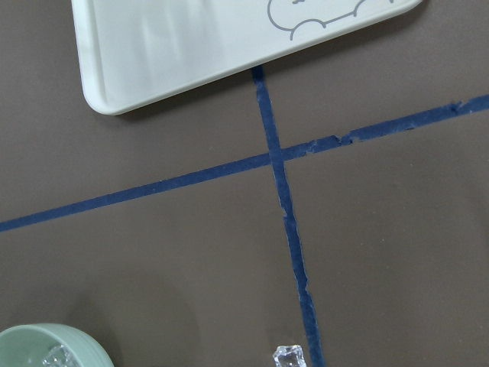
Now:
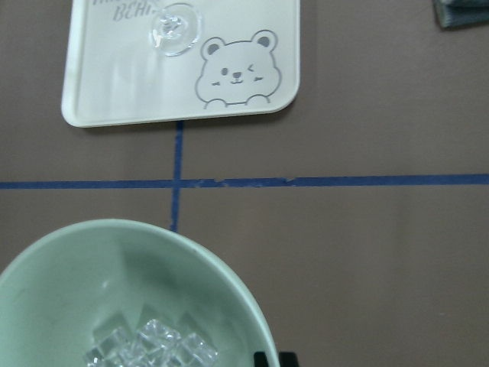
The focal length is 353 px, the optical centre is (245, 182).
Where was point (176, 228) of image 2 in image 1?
[294, 221]
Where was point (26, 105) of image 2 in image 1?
[35, 109]
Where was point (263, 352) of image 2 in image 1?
out of view
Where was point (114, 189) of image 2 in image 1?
[185, 188]
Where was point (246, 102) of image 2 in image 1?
[355, 12]
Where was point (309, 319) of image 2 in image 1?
out of view
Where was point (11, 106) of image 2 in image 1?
[16, 115]
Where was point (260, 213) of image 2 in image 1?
[424, 167]
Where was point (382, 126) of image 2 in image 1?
out of view
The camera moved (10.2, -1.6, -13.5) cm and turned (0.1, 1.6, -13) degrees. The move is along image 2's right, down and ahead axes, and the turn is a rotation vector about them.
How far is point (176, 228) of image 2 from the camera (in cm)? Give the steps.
Match in image 1: (294, 221)
Lens distortion: small
With the camera's turn undone = (294, 221) rotated by (-0.1, -1.6, 13) degrees = (274, 230)
Parallax in x = 274 - 176 = 98 px
Pixels from centre = 274 - 245 = 29 px
Depth = (focal length * move right - pixels from centre * move ahead) / parallax = (353 * 10.2 - 29 * (-13.5)) / 98 = (3600.6 - (-391.5)) / 98 = 3992.1 / 98 = 40.7 cm
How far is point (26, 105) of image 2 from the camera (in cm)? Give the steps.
Match in image 1: (35, 109)
Lens distortion: small
With the camera's turn undone = (35, 109) rotated by (-0.1, -1.6, 13) degrees = (44, 61)
Parallax in y = 61 - 105 = -44 px
Pixels from centre = 61 - 182 = -121 px
Depth = (focal length * move down - pixels from centre * move ahead) / parallax = (353 * (-1.6) - (-121) * (-13.5)) / (-44) = (-564.8 - 1633.5) / (-44) = -2198.3 / (-44) = 50.0 cm
